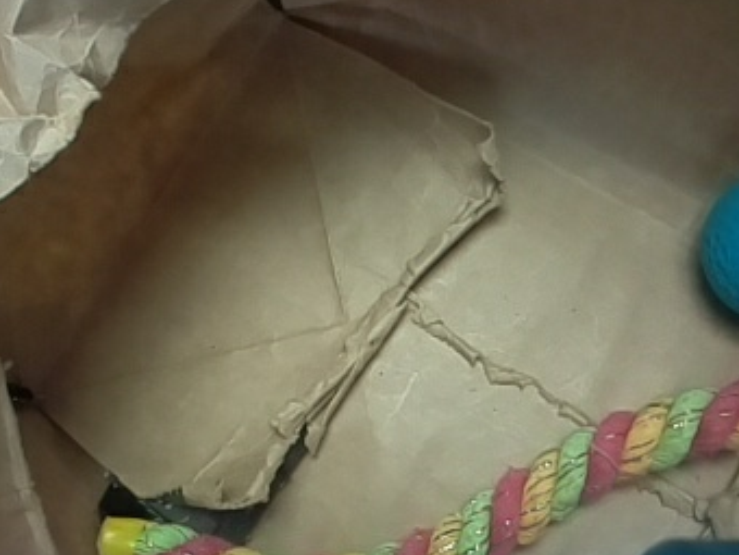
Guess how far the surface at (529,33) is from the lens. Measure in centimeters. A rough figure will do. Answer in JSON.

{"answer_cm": 21}

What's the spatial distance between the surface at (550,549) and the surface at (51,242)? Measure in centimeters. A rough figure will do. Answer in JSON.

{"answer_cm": 17}

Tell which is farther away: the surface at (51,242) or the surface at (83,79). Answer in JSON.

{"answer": "surface at (51,242)"}

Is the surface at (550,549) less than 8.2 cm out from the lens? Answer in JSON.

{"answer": false}

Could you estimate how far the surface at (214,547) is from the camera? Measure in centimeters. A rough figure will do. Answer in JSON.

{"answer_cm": 19}

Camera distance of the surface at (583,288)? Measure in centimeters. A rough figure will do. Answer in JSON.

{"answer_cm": 21}

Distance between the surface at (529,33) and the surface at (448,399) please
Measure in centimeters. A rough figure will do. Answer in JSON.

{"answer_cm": 11}

